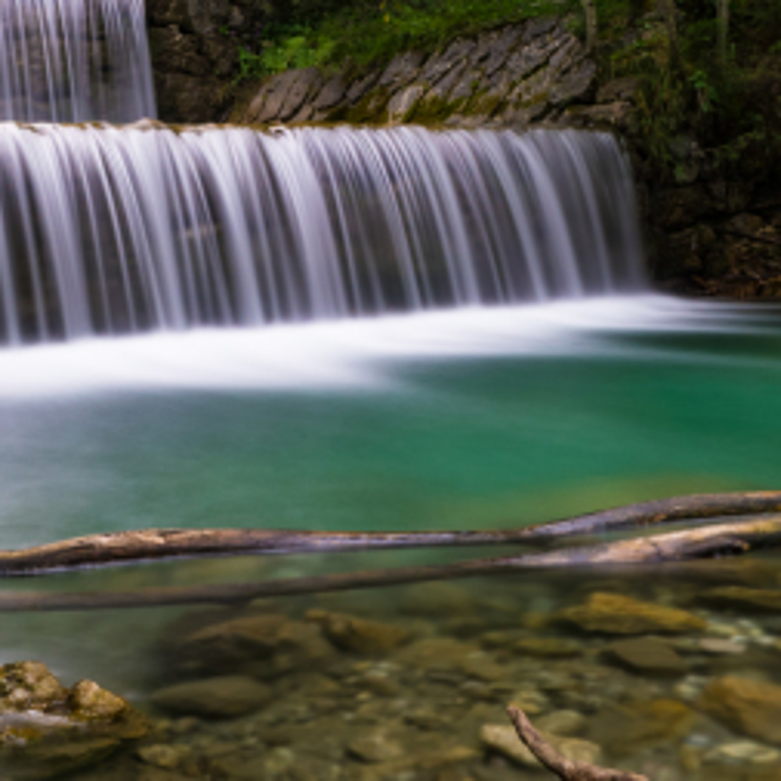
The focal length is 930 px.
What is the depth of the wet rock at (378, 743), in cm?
223.4
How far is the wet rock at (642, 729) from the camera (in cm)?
228.1
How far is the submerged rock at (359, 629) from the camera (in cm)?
283.8
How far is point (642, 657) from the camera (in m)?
2.613
